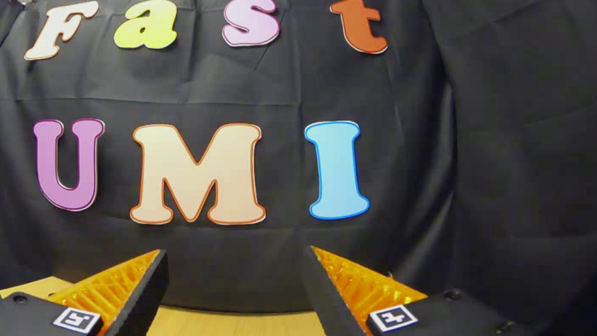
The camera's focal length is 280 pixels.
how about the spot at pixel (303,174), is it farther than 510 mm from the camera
yes

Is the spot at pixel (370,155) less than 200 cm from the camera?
yes

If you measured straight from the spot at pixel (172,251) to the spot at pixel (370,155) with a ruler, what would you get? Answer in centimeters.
Estimated: 61.3 cm.

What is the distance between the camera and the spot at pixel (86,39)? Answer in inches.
That's 24.1 in.

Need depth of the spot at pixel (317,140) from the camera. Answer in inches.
That's 29.1 in.

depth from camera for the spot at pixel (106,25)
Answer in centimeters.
About 63.9 cm.

